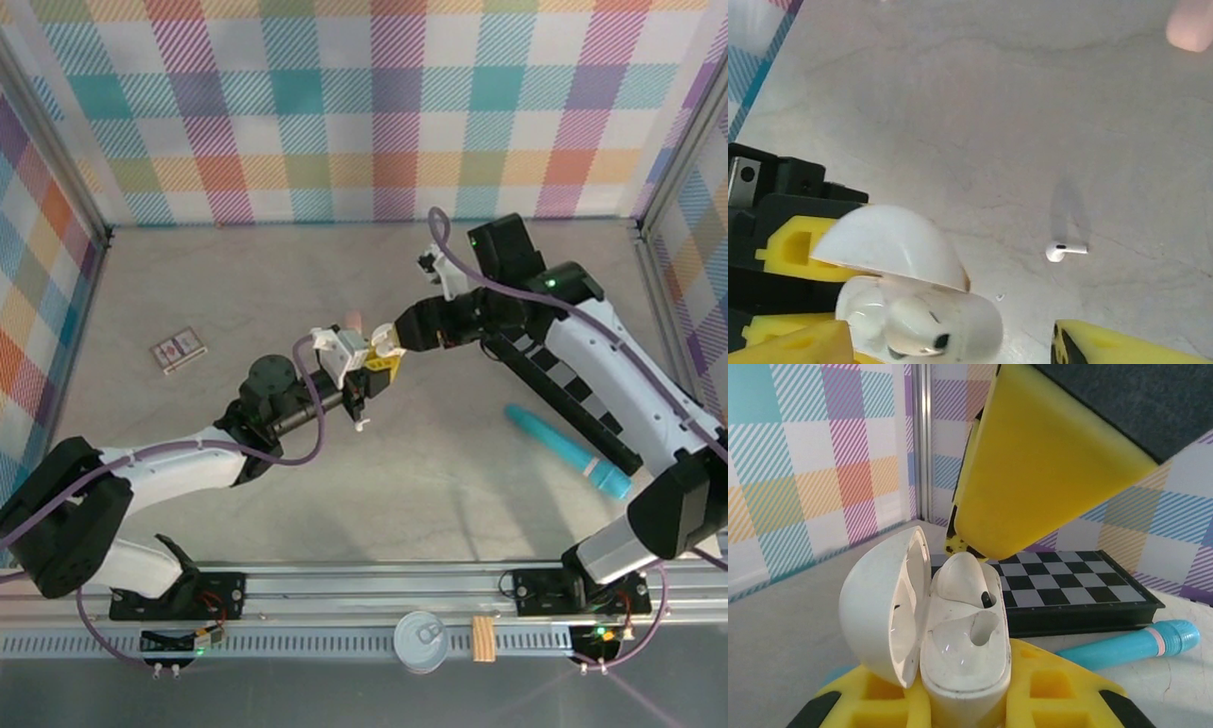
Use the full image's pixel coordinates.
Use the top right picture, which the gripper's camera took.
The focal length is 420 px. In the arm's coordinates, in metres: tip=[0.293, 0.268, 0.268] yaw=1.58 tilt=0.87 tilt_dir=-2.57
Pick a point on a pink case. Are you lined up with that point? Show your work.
Pink case: at (1204, 5)
Going straight down, the gripper lands at: (958, 340)
Error right in the picture: about 0.069 m
Error up in the picture: about 0.190 m
Picture right, in the arm's axes = (cos(yaw), sin(yaw)) = (cos(1.58), sin(1.58)) = (-0.009, 1.000)
Picture up, in the arm's axes = (-sin(yaw), cos(yaw)) = (-1.000, -0.009)
Move = error right * picture right + error up * picture up = 0.069 * (-0.009, 1.000) + 0.190 * (-1.000, -0.009) = (-0.191, 0.067) m
Target = tip + move = (0.293, 0.268) + (-0.191, 0.067) = (0.102, 0.335) m
Length of the move = sqrt((-0.191)^2 + 0.067^2) = 0.202 m
Lined up (within 0.02 m)? 0.202 >= 0.02, so no
